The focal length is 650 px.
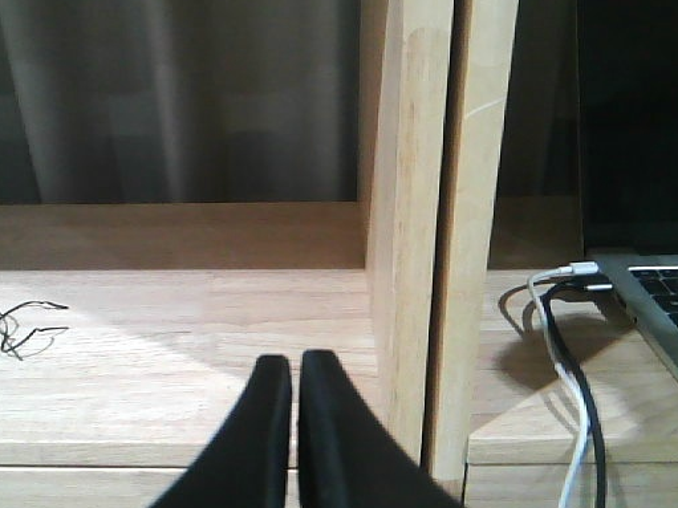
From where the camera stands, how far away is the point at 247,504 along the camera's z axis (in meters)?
0.071

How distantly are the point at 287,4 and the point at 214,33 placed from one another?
7.2 cm

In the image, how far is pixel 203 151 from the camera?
0.640 metres

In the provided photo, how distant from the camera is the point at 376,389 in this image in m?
0.364

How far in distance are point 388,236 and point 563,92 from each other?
369 millimetres

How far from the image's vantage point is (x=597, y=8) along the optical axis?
478 mm

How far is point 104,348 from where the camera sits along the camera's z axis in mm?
398

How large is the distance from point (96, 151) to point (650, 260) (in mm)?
493

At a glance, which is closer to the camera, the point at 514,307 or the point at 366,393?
the point at 366,393

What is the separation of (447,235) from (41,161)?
1.576 feet

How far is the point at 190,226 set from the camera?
0.551 meters

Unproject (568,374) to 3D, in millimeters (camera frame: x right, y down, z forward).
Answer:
(122, 64, 364)

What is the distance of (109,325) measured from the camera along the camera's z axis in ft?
1.372

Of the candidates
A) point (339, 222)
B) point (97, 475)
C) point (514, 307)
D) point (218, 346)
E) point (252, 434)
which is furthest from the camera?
point (339, 222)

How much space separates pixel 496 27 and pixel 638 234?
0.294 meters

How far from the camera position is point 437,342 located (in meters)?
0.316

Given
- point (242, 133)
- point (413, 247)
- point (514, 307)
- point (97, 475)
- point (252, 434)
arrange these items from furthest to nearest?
point (242, 133) > point (514, 307) > point (97, 475) > point (413, 247) > point (252, 434)

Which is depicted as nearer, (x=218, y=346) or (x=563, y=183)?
(x=218, y=346)

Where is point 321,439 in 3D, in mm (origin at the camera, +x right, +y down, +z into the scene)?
(-2, 25, 88)

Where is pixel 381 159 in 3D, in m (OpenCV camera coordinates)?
(0.022, -0.049, 0.341)

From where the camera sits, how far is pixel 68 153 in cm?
62.7

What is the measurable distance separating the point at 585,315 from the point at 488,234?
184 millimetres

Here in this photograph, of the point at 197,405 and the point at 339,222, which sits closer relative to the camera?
the point at 197,405
